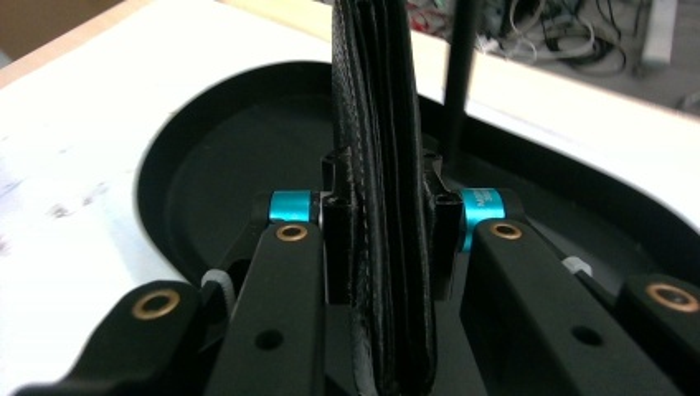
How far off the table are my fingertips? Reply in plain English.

The tips are 0.070 m up.

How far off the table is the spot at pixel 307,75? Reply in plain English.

Its height is 0.020 m.

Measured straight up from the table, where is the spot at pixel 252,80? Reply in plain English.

It's 0.019 m up.

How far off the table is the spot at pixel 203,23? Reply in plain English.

Its height is 0.000 m.

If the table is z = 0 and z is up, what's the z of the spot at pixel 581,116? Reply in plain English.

Its height is 0.000 m.

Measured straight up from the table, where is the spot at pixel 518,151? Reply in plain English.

Its height is 0.020 m.

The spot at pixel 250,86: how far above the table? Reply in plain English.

Its height is 0.017 m.

